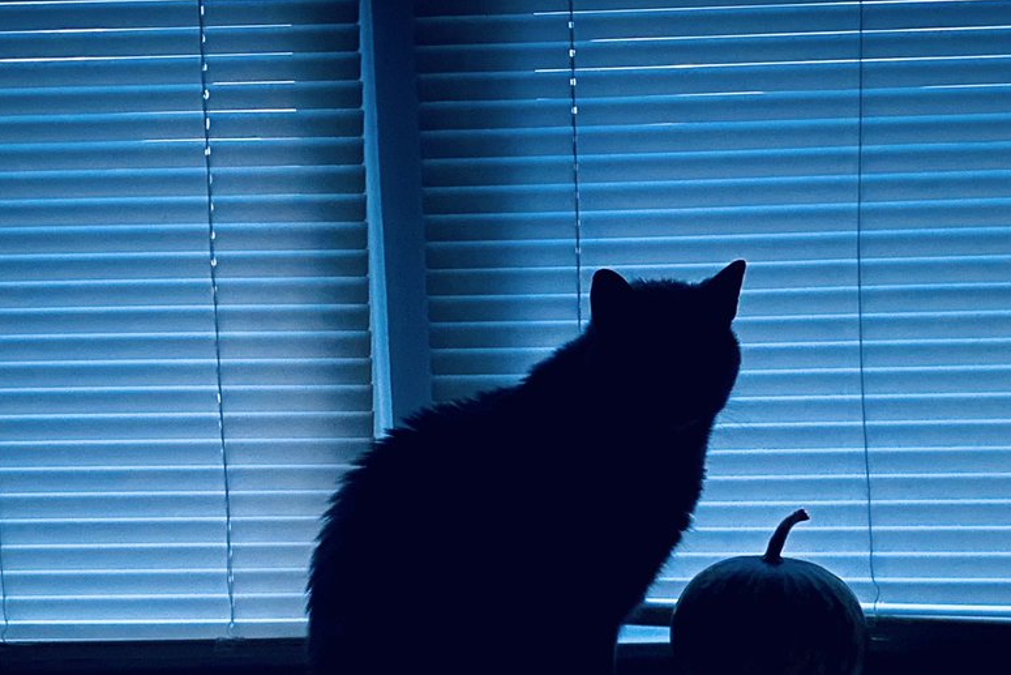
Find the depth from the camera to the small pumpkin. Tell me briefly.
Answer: The camera is 105.7 centimetres from the small pumpkin.
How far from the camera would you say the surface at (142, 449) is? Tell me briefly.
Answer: Looks like 121.9 centimetres.
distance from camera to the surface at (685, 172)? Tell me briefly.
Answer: I'd estimate 116.9 centimetres.
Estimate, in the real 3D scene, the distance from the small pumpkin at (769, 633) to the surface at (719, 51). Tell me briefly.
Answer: Roughly 45.2 centimetres.
